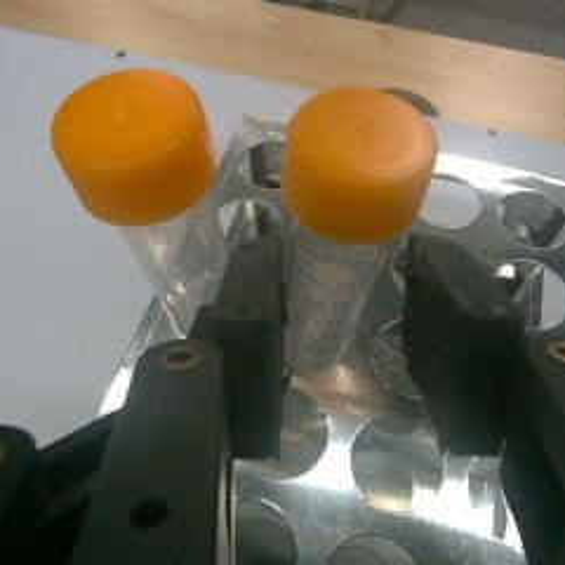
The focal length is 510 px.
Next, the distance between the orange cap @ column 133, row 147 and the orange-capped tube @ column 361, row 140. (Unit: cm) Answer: My estimate is 2.9cm.
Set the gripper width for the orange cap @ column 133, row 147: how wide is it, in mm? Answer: Best guess: 20mm.
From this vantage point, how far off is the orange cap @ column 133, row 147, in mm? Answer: The orange cap @ column 133, row 147 sits about 65mm away.
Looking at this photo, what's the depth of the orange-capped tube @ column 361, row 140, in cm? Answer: The camera is 6.7cm from the orange-capped tube @ column 361, row 140.
